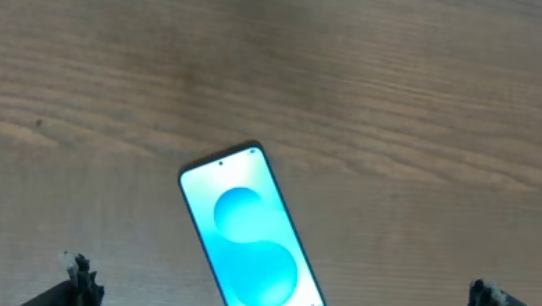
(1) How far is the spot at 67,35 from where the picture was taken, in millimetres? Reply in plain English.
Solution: Relative to the camera, the spot at 67,35 sits at a depth of 380mm.
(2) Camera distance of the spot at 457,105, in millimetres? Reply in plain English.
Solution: The distance between the lens and the spot at 457,105 is 445mm.
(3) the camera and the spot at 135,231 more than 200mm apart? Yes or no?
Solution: Yes.
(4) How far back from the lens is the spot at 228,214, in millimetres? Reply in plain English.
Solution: From the viewpoint of this photo, the spot at 228,214 is 369mm away.
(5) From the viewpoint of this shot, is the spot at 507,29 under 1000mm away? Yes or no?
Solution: Yes.
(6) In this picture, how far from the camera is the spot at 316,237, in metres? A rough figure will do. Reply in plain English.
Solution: The camera sees the spot at 316,237 at a depth of 0.39m.
